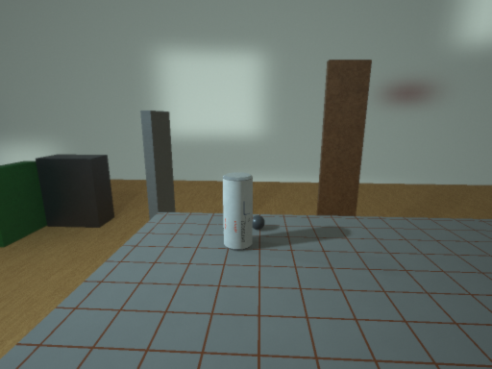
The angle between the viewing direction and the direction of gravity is 76 deg.
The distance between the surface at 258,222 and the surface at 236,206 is 4.5 inches.
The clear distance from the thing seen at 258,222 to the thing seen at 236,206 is 1.7 inches.
